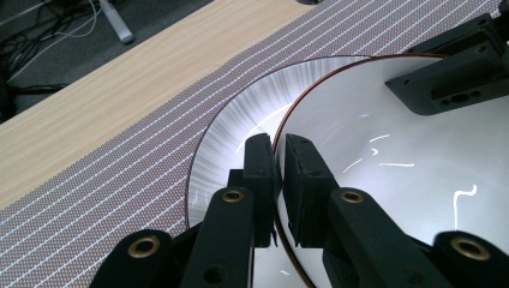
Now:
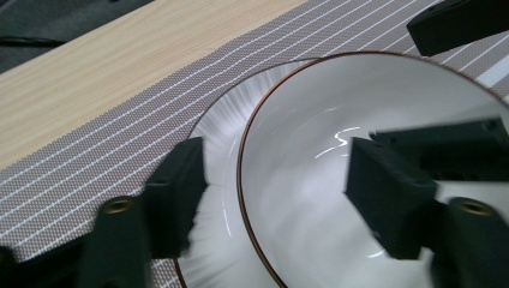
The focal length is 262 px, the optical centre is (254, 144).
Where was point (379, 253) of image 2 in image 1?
hidden
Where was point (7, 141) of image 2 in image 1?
[35, 166]
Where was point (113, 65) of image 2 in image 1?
[128, 89]
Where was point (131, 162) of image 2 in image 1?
[148, 175]
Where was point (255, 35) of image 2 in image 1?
[258, 48]
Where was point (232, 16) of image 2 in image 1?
[235, 34]
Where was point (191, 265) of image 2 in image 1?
hidden
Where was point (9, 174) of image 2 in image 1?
[36, 196]
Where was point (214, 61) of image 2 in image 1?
[221, 75]
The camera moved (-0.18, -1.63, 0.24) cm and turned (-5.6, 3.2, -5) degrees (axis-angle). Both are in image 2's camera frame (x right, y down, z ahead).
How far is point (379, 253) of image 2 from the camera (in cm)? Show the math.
Same point in image 1: hidden, so can't triangulate
Depth ≈ 14.6 cm
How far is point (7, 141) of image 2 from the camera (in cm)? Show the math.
Same point in image 1: (35, 166)
Lens distortion: small
With the camera's turn undone = (35, 166) rotated by (5.6, -3.2, 5) degrees = (9, 120)
Shift in y = 120 - 141 = -21 px
Pixels from centre = 120 - 144 = -24 px
Depth = (focal length · move down - pixels from centre · move ahead) / shift = (262 · (-1.63) - (-24) · 0.24) / (-21) = (-427.06 - (-5.76)) / (-21) = -421.3 / (-21) = 20.1 cm
